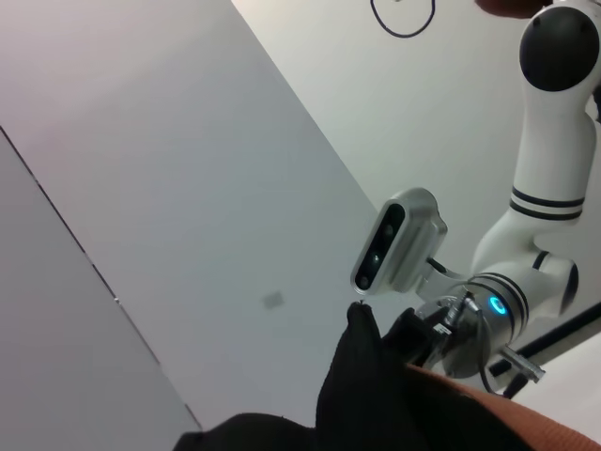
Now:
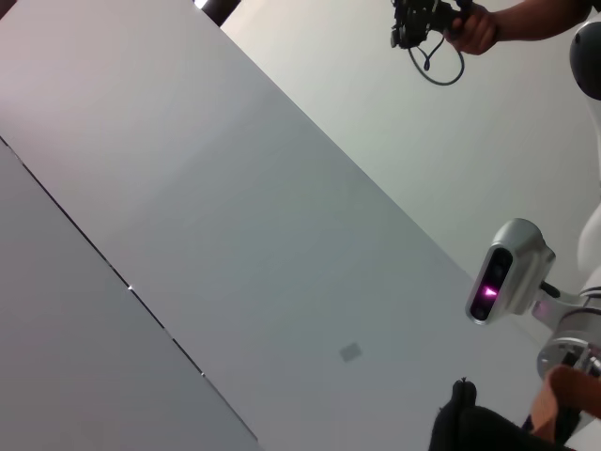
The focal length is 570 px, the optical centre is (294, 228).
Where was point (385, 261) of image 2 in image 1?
[321, 217]
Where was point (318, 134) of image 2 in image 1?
[275, 78]
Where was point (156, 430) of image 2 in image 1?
[62, 351]
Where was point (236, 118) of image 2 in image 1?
[191, 44]
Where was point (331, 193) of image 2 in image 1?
[278, 140]
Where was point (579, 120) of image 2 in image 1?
[518, 115]
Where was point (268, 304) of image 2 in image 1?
[196, 242]
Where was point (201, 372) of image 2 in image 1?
[115, 297]
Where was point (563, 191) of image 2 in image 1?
[490, 180]
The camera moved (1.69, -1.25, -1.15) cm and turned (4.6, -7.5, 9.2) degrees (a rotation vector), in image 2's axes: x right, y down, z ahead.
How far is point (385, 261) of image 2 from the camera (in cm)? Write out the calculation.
In image 1: (321, 217)
Lens distortion: small
With the camera's turn undone = (321, 217) rotated by (-4.6, 7.5, -9.2) degrees = (398, 253)
Disparity in x = 398 - 385 = 13 px
Pixels from centre = 398 - 294 = 104 px
Depth = (focal length · move right - pixels from centre · move ahead) / disparity = (570 · 1.69 - 104 · (-1.15)) / 13 = (963.3 - (-119.6)) / 13 = 1082.9 / 13 = 83.3 cm
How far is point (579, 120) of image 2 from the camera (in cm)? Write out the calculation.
In image 1: (518, 115)
Lens distortion: small
With the camera's turn undone = (518, 115) rotated by (-4.6, 7.5, -9.2) degrees = (586, 115)
Disparity in x = 586 - 579 = 7 px, too small to triangulate
Depth ≈ 171.2 cm
